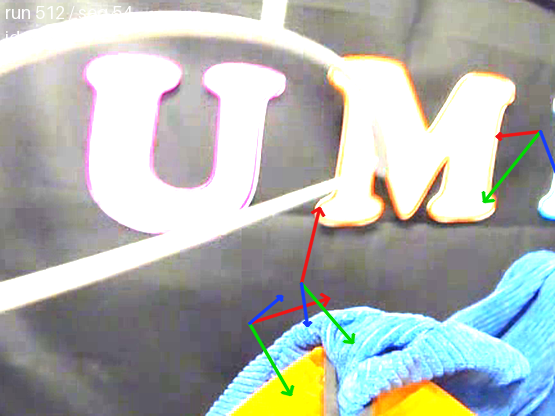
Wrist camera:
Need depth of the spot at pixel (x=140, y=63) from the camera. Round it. Around 56 cm.
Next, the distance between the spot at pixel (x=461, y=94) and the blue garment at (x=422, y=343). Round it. Around 59 cm.
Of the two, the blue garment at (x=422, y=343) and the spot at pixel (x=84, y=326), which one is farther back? The spot at pixel (x=84, y=326).
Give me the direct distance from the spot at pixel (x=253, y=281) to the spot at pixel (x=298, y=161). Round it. Around 23 cm.
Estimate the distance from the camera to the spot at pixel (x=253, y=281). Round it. Around 64 cm.
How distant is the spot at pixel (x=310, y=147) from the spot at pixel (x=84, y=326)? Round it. Around 51 cm.
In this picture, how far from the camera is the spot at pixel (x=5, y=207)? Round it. Around 56 cm.
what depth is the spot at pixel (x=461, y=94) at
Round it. Around 59 cm.
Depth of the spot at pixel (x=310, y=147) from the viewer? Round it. Around 63 cm.
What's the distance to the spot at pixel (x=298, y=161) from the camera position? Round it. Around 63 cm.
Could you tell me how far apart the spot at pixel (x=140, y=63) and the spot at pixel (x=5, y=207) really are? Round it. Around 34 cm.
